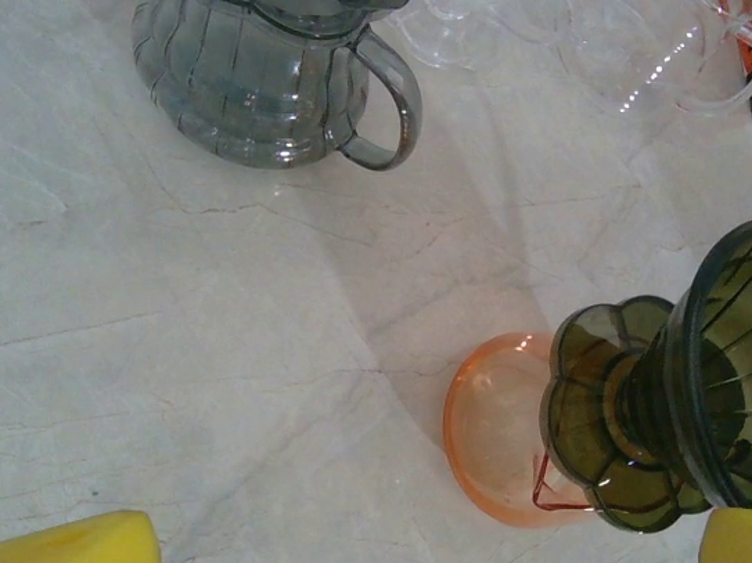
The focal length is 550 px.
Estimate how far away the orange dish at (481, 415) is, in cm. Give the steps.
True span: about 10.4 cm
Opposite edges: (485, 342), (529, 528)
Span in pixels = sqrt((529 - 485)^2 + (528 - 342)^2) = 191 px
Depth = focal length * true span / span in pixels = 550 * 10.4 / 191 = 29.9 cm
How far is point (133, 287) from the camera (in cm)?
23.9
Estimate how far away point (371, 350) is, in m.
0.28
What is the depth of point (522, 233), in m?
0.33
